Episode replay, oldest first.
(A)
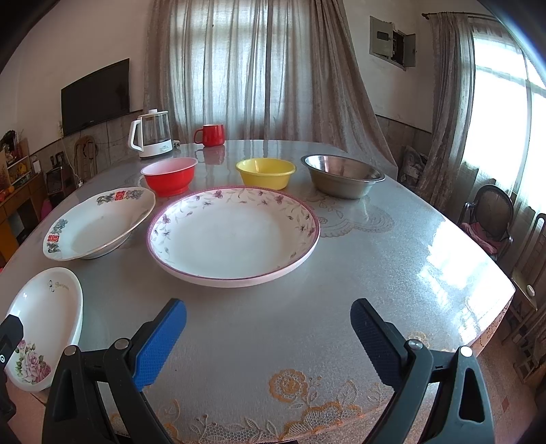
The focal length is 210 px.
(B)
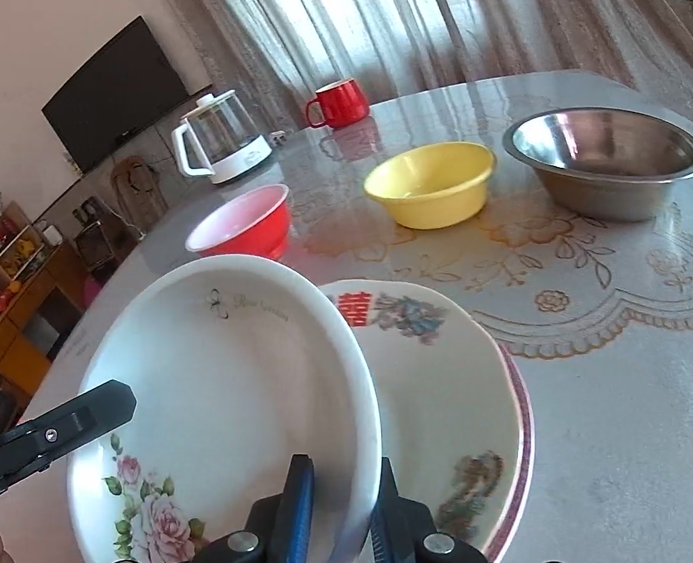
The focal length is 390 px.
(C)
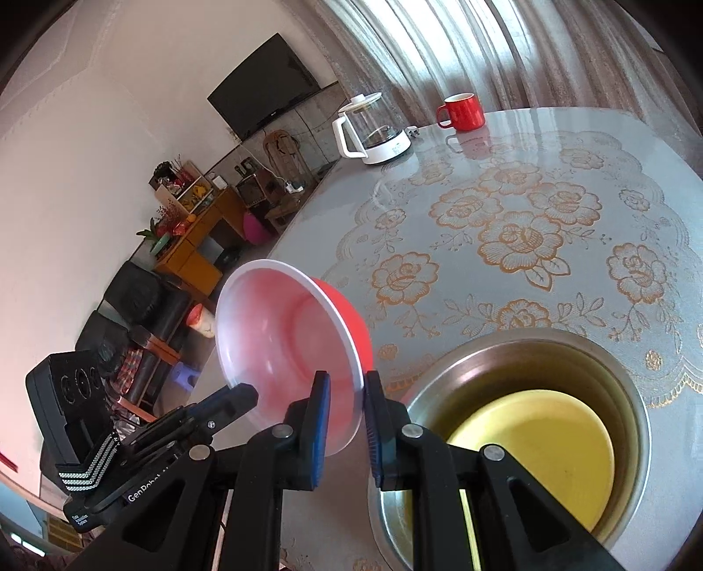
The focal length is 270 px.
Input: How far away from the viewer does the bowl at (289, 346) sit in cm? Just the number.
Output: 18.1
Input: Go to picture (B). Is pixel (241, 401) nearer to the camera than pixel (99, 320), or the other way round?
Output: pixel (241, 401)
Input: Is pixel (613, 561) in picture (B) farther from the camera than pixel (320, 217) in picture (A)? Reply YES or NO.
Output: NO
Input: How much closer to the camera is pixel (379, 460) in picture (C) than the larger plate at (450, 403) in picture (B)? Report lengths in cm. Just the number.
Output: 7.6
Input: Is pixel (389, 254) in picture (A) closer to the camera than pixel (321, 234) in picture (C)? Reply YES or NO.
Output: YES
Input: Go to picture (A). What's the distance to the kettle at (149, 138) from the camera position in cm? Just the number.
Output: 60.3
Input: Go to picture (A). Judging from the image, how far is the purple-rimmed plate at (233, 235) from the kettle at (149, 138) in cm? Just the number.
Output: 61.6
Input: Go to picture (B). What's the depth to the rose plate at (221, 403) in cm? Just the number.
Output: 14.1
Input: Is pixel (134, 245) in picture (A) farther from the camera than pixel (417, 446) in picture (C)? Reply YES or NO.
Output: YES
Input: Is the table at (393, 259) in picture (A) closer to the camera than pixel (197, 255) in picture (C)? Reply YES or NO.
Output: YES
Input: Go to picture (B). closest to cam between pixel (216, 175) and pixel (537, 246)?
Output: pixel (537, 246)
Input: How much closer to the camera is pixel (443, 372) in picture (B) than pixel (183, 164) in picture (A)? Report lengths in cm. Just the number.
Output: 24.3
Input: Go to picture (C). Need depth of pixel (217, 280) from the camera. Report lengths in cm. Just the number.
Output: 268.6
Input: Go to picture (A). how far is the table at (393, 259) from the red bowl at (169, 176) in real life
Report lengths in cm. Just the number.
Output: 37.7
